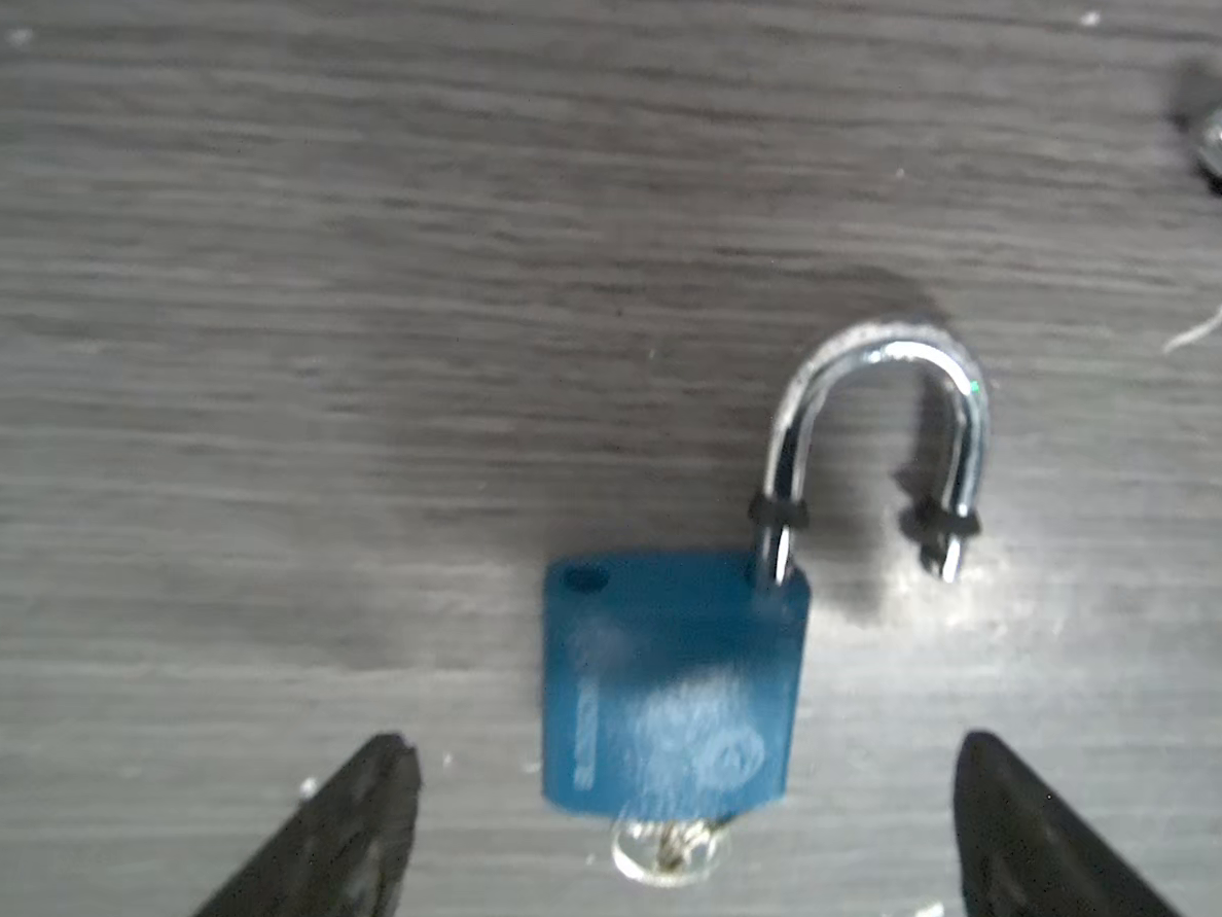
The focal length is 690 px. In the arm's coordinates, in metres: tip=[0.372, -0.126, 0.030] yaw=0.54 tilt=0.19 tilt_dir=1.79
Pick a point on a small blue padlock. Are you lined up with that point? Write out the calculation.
Small blue padlock: pixel (672, 681)
Spot straight below the gripper: (666, 753)
Gap right in the picture ≈ 0.001 m
Gap up in the picture ≈ 0.011 m
Picture right, in the arm's axes = (cos(yaw), sin(yaw)) = (cos(0.54), sin(0.54)) = (0.858, 0.514)
Picture up, in the arm's axes = (-sin(yaw), cos(yaw)) = (-0.514, 0.858)
Move = gap right * picture right + gap up * picture up = 0.001 * (0.858, 0.514) + 0.011 * (-0.514, 0.858) = (-0.005, 0.010) m
New position = tip + move = (0.372, -0.126) + (-0.005, 0.010) = (0.367, -0.116) m
Distance to move = sqrt((-0.005)^2 + 0.010^2) = 0.011 m
Lined up (within 0.02 m)? 0.011 < 0.02, so yes
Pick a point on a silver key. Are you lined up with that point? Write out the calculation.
Silver key: pixel (672, 846)
Spot straight below the gripper: (666, 753)
Gap right in the picture ≈ 0.002 m
Gap up in the picture ≈ -0.032 m
Picture right, in the arm's axes = (cos(yaw), sin(yaw)) = (cos(0.54), sin(0.54)) = (0.858, 0.514)
Picture up, in the arm's axes = (-sin(yaw), cos(yaw)) = (-0.514, 0.858)
Move = gap right * picture right + gap up * picture up = 0.002 * (0.858, 0.514) + (-0.032) * (-0.514, 0.858) = (0.018, -0.026) m
New position = tip + move = (0.372, -0.126) + (0.018, -0.026) = (0.390, -0.152) m
Distance to move = sqrt(0.018^2 + (-0.026)^2) = 0.032 m
Lined up (within 0.02 m)? 0.032 >= 0.02, so no
